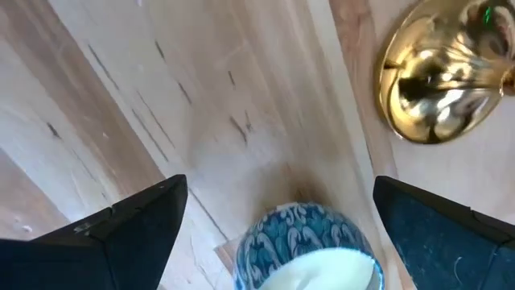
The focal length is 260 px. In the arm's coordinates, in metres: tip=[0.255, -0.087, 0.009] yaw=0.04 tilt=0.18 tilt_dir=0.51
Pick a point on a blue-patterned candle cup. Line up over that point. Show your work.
Blue-patterned candle cup: at (304, 250)
Going straight down, the gripper lands at: (277, 183)
Offset right in the image ≈ 0.003 m
Offset up in the image ≈ -0.014 m
Image right, in the arm's axes = (cos(yaw), sin(yaw)) = (cos(0.04), sin(0.04)) = (0.999, 0.040)
Image up, in the arm's axes = (-sin(yaw), cos(yaw)) = (-0.040, 0.999)
Move = offset right × image right + offset up × image up = 0.003 × (0.999, 0.040) + (-0.014) × (-0.040, 0.999) = (0.004, -0.014) m
Target = tip + move = (0.255, -0.087) + (0.004, -0.014) = (0.259, -0.101) m
Length of the move = √(0.004² + (-0.014)²) = 0.015 m
Lined up already (within 0.02 m)? 0.015 < 0.02, so yes
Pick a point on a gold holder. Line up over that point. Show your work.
Gold holder: at (444, 76)
Going straight down, the gripper lands at: (277, 183)
Offset right in the image ≈ 0.063 m
Offset up in the image ≈ 0.047 m
Image right, in the arm's axes = (cos(yaw), sin(yaw)) = (cos(0.04), sin(0.04)) = (0.999, 0.040)
Image up, in the arm's axes = (-sin(yaw), cos(yaw)) = (-0.040, 0.999)
Move = offset right × image right + offset up × image up = 0.063 × (0.999, 0.040) + 0.047 × (-0.040, 0.999) = (0.061, 0.049) m
Target = tip + move = (0.255, -0.087) + (0.061, 0.049) = (0.316, -0.038) m
Length of the move = √(0.061² + 0.049²) = 0.078 m
Lined up already (within 0.02 m)? 0.078 ≥ 0.02, so no
